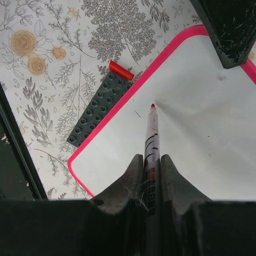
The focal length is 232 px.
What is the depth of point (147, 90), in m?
0.199
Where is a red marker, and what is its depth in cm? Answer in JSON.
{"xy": [151, 134], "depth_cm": 15.7}
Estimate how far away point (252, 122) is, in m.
0.170
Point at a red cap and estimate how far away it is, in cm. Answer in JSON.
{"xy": [120, 71], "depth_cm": 35.3}
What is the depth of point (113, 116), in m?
0.233
